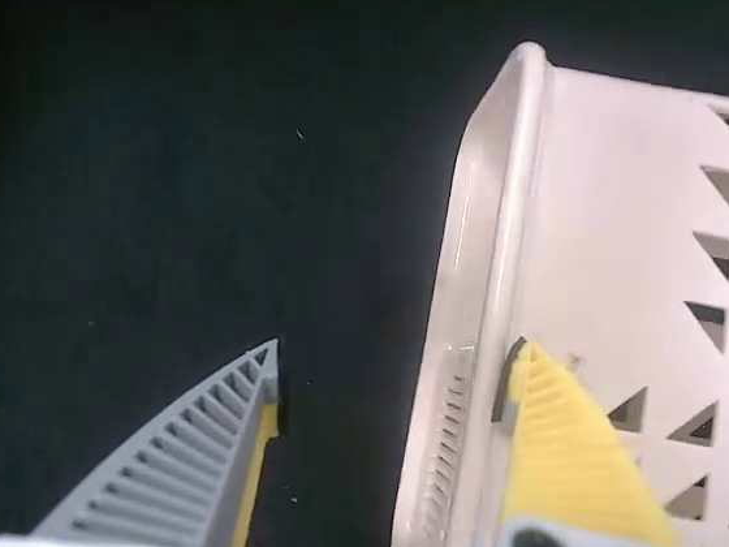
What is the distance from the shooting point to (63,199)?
0.19 metres

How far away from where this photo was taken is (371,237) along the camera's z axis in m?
0.19

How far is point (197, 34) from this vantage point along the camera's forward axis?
196 millimetres

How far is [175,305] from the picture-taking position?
0.18 meters

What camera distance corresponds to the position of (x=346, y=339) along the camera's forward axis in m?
0.18

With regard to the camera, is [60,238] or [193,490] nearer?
[193,490]

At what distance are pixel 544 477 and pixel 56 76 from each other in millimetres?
190

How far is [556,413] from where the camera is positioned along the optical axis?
0.11m

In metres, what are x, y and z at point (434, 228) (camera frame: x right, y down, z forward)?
(0.022, -0.014, 0.190)

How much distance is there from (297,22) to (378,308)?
98 mm

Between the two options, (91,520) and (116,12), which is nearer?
(91,520)

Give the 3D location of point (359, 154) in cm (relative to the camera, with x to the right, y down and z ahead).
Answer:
(-0.2, -3.9, 19.2)

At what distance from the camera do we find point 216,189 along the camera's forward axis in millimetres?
190

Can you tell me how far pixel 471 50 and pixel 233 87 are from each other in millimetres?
79

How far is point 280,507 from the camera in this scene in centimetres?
17.9

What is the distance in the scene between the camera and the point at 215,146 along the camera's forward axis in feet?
0.63

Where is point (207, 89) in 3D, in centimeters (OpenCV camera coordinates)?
(-5.2, -6.1, 19.4)

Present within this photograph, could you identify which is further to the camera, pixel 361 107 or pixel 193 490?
pixel 361 107

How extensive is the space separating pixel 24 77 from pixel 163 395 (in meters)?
0.12

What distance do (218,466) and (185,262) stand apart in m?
0.11

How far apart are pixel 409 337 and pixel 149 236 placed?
0.09 m
